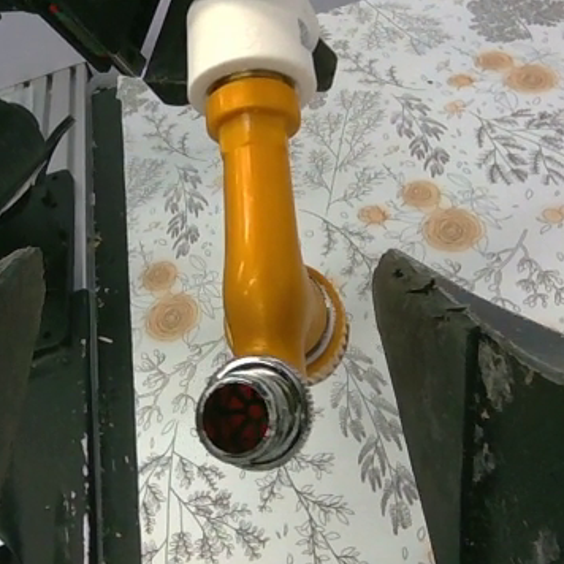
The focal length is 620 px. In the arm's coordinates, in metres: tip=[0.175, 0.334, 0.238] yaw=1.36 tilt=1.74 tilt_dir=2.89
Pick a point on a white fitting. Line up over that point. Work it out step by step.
White fitting: at (266, 30)
Spot straight below the gripper: (213, 283)
Error right in the picture ≈ 0.024 m
Error up in the picture ≈ 0.054 m
Picture right, in the arm's axes = (cos(yaw), sin(yaw)) = (cos(1.36), sin(1.36)) = (0.209, 0.978)
Picture up, in the arm's axes = (-sin(yaw), cos(yaw)) = (-0.978, 0.209)
Move = error right × picture right + error up × picture up = 0.024 × (0.209, 0.978) + 0.054 × (-0.978, 0.209) = (-0.048, 0.035) m
New position = tip + move = (0.175, 0.334) + (-0.048, 0.035) = (0.127, 0.369) m
Distance to move = √((-0.048)² + 0.035²) = 0.059 m
Lined up before the move (within 0.02 m)? 0.059 ≥ 0.02, so no
